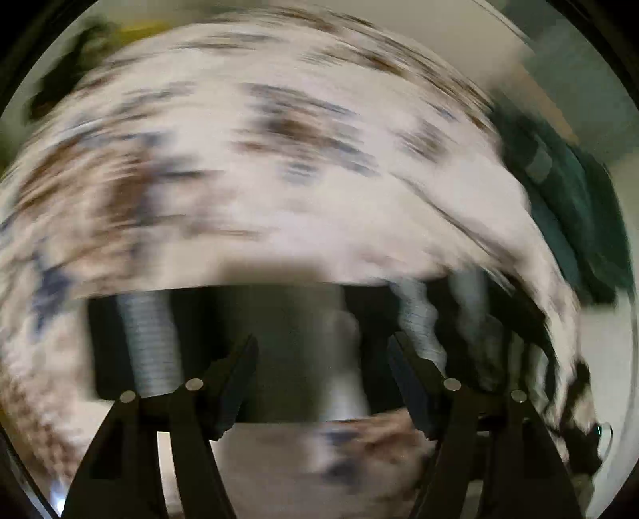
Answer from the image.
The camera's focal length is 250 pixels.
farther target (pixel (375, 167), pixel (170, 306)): Pixel (375, 167).
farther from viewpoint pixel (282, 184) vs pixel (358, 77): Pixel (358, 77).
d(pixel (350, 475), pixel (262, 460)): 10.0 cm.
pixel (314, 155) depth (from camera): 29.2 cm.
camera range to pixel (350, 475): 19.7 cm.
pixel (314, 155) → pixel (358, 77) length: 28.4 cm.
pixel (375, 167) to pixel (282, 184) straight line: 14.5 cm.
